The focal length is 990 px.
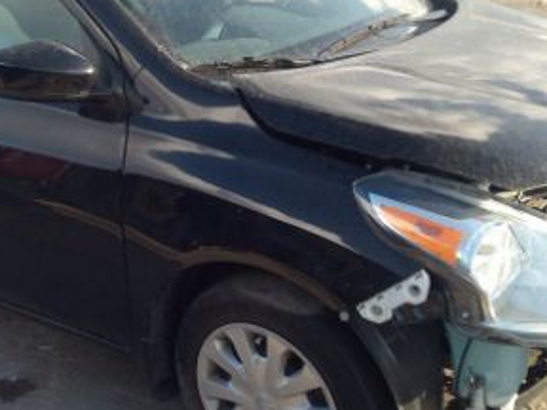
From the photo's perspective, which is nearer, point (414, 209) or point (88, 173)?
point (414, 209)

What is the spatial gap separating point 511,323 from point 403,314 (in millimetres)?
259

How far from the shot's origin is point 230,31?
3170 mm

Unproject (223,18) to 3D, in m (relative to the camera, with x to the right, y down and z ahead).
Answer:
(-0.16, -0.61, 3.20)

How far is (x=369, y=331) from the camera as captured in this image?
8.29 feet

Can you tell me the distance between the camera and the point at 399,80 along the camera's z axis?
2894 mm

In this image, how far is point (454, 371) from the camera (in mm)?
2623

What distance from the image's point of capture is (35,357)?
12.5 ft

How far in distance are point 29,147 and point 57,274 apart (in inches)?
17.1

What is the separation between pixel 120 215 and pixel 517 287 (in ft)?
3.84

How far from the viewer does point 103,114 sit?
294 centimetres

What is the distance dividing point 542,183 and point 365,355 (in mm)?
633

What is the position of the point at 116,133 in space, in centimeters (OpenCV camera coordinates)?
(-47, -21, 292)

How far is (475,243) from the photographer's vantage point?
7.98 feet

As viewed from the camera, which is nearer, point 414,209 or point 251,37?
point 414,209

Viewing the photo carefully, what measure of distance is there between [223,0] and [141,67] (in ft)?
1.64

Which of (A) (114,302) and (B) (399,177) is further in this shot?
(A) (114,302)

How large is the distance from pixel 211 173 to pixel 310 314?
475 mm

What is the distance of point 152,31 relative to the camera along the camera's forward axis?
9.80ft

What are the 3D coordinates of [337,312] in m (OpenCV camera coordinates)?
(0.16, 0.28, 2.59)

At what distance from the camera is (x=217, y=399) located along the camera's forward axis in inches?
116
